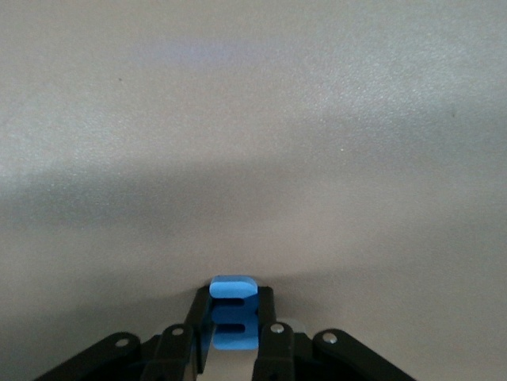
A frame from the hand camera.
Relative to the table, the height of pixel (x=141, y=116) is 0.0 inches.
